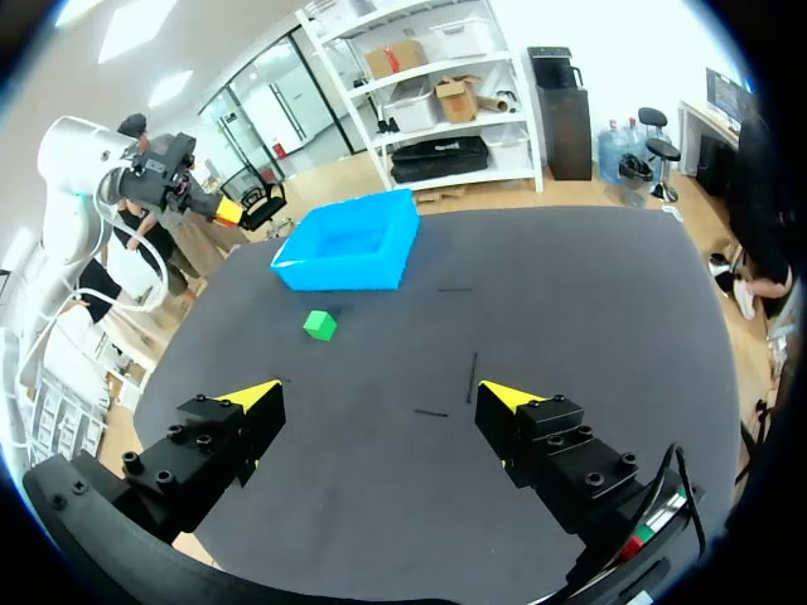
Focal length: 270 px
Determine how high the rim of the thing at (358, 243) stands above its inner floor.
0.071 metres

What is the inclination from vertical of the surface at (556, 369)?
90 degrees

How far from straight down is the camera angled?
43 degrees

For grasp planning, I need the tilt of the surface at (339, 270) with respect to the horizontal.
86 degrees

